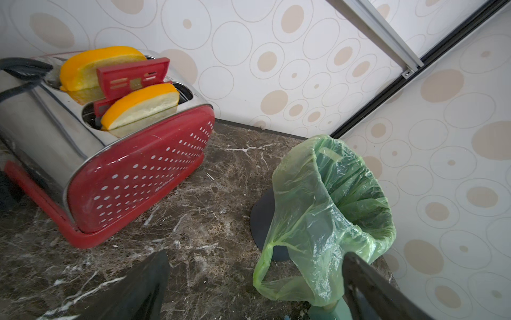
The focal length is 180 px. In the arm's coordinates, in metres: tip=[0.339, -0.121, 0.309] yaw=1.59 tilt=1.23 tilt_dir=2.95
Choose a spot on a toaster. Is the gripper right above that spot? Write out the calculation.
Toaster: at (94, 176)
Going straight down, the gripper lands at: (162, 301)
Offset right in the image ≈ -0.121 m
Offset up in the image ≈ 0.086 m
Image right, in the arm's axes = (cos(yaw), sin(yaw)) = (cos(1.59), sin(1.59)) = (-0.019, 1.000)
Image up, in the arm's axes = (-sin(yaw), cos(yaw)) = (-1.000, -0.019)
Move = offset right · image right + offset up · image up = -0.121 · (-0.019, 1.000) + 0.086 · (-1.000, -0.019) = (-0.084, -0.123) m
New position = tip + move = (0.339, -0.121) + (-0.084, -0.123) = (0.255, -0.244) m
Length of the move = √((-0.084)² + (-0.123)²) = 0.149 m
Lined up (within 0.02 m)? 0.149 ≥ 0.02, so no
